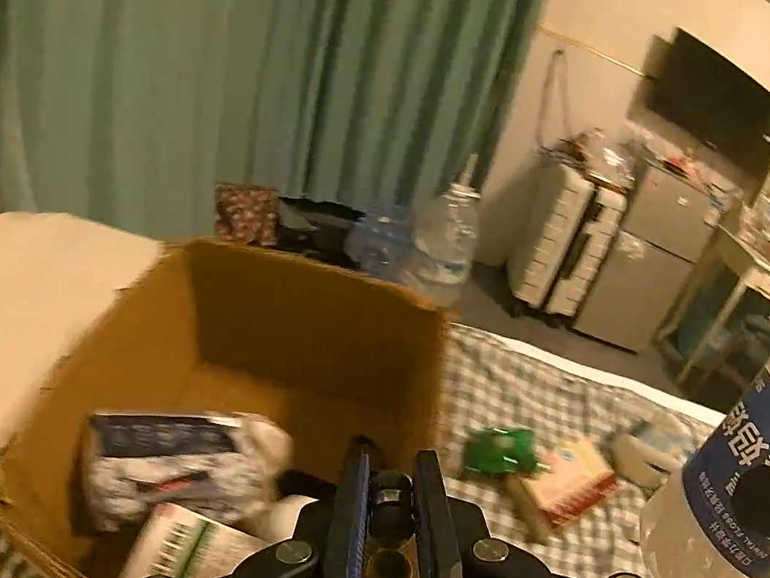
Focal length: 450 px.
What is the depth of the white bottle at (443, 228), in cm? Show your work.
True span ≈ 23.3 cm
Edges: (415, 223), (477, 235)
Apparent span = √((477 − 415)² + (235 − 223)²) = 63 px
Depth = focal length × true span / apparent span = 450 × 23.3 / 63 = 166.4 cm
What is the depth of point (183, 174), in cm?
111.7
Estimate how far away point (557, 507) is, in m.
0.368
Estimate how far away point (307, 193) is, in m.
2.105
